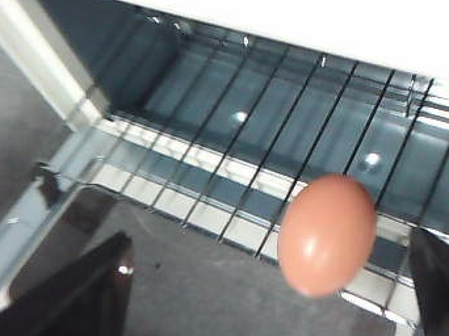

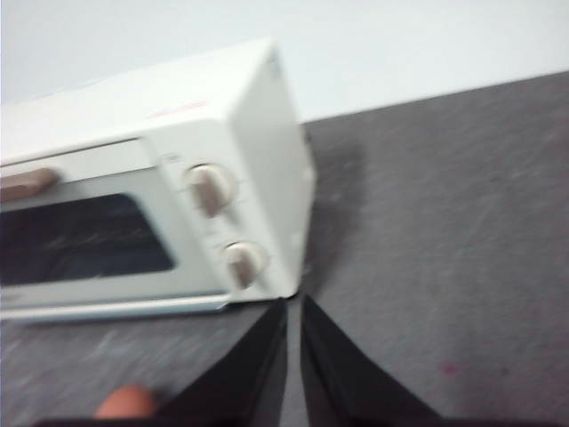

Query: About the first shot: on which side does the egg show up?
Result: Right.
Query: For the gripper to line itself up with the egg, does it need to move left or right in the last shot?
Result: Left.
